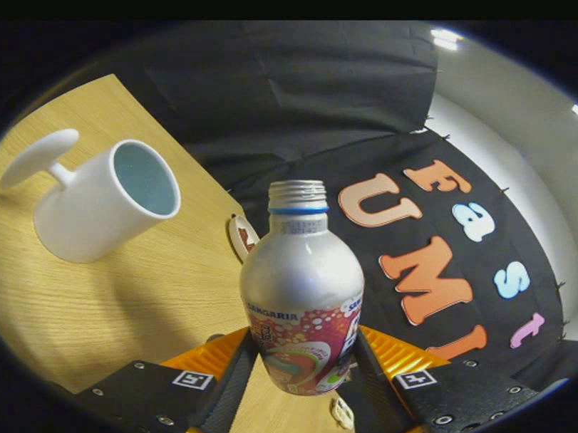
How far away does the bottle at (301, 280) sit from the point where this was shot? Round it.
10 centimeters
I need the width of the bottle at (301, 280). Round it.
6 centimeters
